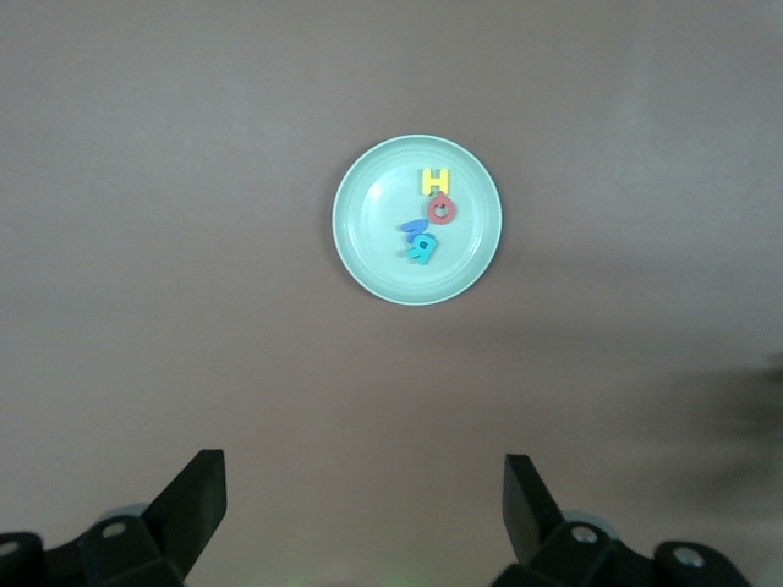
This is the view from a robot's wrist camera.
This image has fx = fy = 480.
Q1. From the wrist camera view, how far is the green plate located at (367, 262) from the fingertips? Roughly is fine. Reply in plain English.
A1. 43 centimetres, roughly.

